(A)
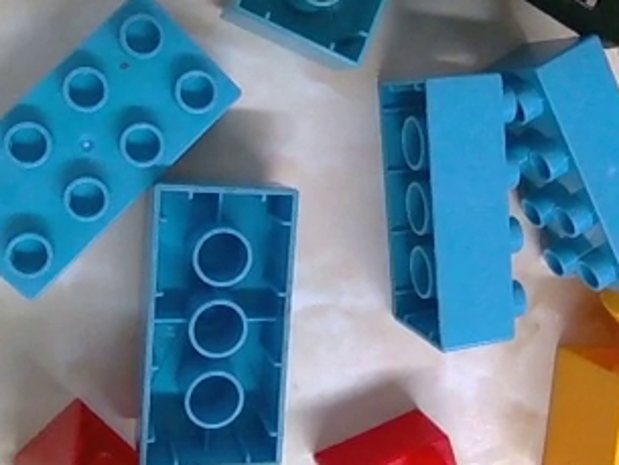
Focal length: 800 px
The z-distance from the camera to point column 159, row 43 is 168 mm.
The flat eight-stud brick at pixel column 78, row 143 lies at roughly 170 mm from the camera.
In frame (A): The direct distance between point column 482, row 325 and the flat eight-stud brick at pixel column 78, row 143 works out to 99 mm.
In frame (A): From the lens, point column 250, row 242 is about 187 mm away.
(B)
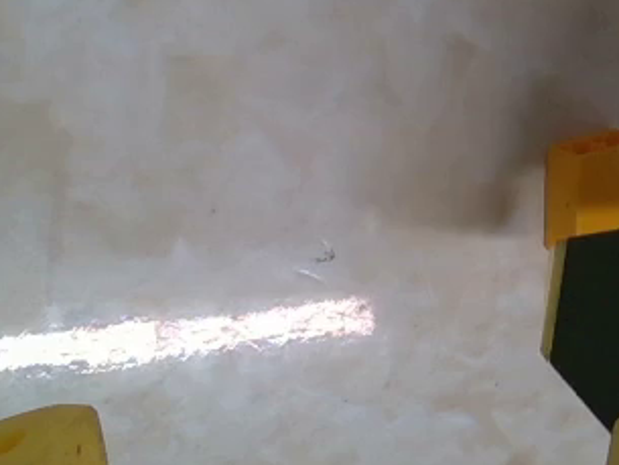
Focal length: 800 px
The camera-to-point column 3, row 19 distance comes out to 175 mm.
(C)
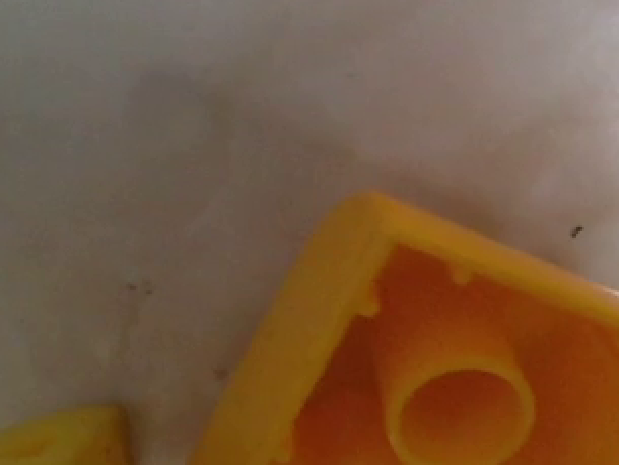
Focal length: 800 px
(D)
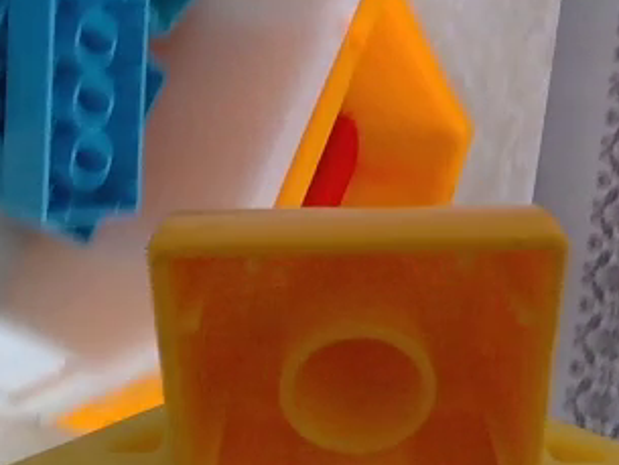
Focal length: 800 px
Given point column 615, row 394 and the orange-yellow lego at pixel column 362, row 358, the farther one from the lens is point column 615, row 394.
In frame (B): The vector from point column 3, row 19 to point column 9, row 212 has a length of 45 mm.
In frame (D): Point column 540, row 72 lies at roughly 663 mm from the camera.
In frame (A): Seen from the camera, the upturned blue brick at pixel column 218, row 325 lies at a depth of 186 mm.
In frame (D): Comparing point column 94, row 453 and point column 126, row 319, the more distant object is point column 126, row 319.
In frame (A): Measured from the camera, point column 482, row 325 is 188 mm away.
